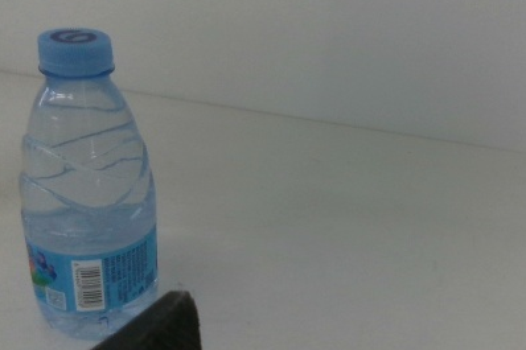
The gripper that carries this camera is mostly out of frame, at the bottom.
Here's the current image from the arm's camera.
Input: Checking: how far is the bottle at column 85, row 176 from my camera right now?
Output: Somewhere near 29 centimeters.
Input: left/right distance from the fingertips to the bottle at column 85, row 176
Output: Roughly 13 centimeters to the left for the bottle at column 85, row 176.
